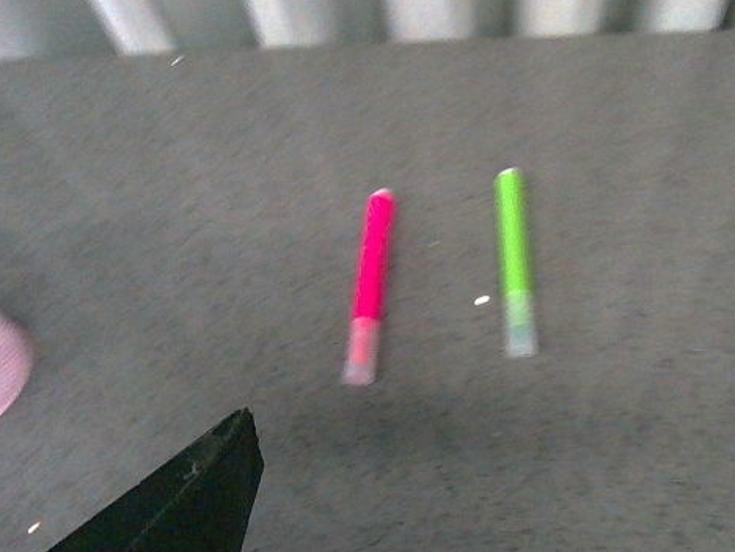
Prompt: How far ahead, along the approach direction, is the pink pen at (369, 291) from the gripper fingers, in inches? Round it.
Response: 9

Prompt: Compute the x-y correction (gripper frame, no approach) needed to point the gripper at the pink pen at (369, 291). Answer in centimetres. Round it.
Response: 6 to the left and 11 down

